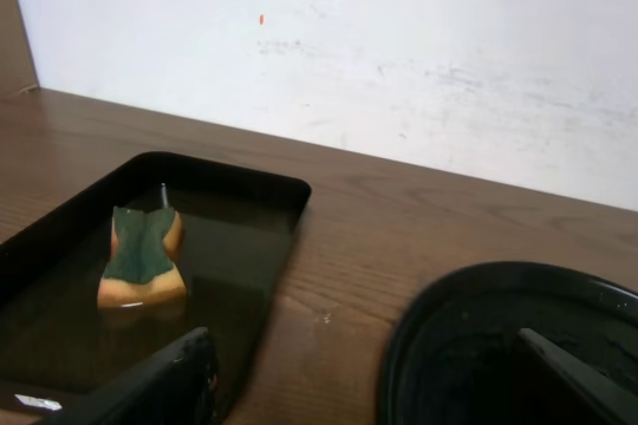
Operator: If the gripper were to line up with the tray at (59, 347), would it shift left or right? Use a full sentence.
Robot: To grasp the tray at (59, 347), the jaws have to slide left.
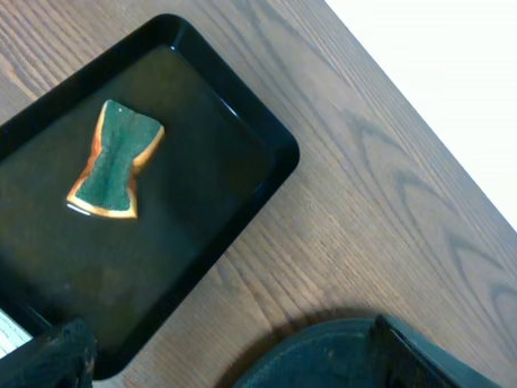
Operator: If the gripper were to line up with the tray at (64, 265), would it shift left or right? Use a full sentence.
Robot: To grasp the tray at (64, 265), the jaws have to slide left.
